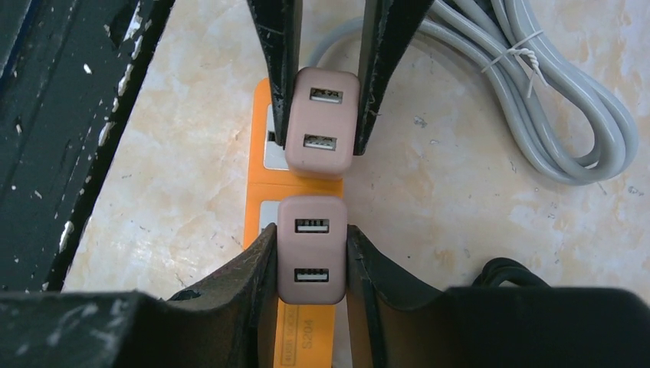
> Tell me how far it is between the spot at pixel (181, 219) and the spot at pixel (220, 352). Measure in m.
0.155 meters
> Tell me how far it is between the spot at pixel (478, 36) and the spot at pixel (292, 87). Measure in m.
0.132 meters
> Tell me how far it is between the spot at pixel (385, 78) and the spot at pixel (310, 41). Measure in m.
0.104 meters
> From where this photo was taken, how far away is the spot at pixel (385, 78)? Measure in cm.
11.5 centimeters
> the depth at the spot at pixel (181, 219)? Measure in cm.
19.5 centimeters
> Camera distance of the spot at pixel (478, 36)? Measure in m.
0.191 meters
